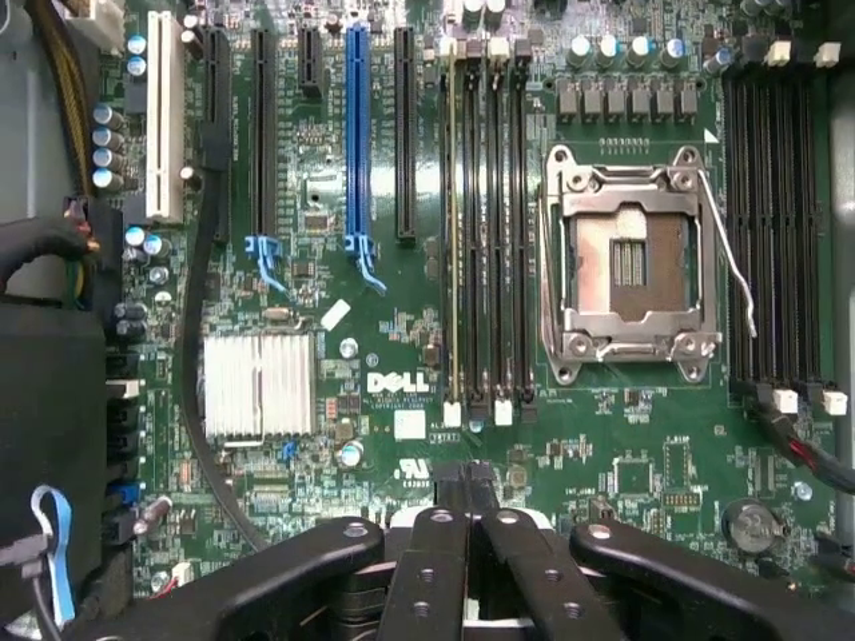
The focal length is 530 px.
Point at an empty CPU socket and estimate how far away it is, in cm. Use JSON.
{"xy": [628, 266], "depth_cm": 22.5}
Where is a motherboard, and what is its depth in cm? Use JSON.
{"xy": [400, 382], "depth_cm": 22.6}
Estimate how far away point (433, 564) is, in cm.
9.0
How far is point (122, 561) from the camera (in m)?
0.22
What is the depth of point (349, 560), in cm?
9.4
